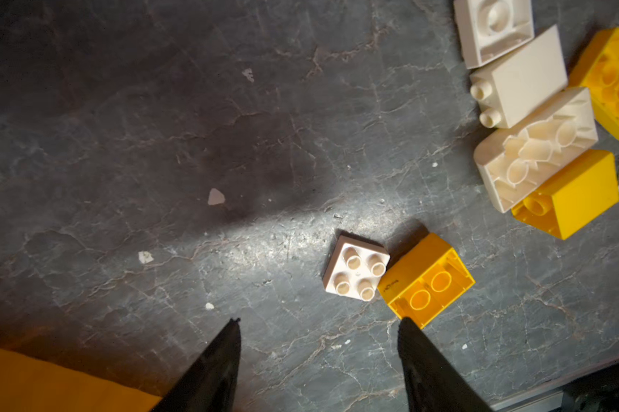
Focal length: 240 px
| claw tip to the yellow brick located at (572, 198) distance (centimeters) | 15.0 |
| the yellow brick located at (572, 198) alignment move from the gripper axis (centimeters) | right by 13.8, up by 2.6 |
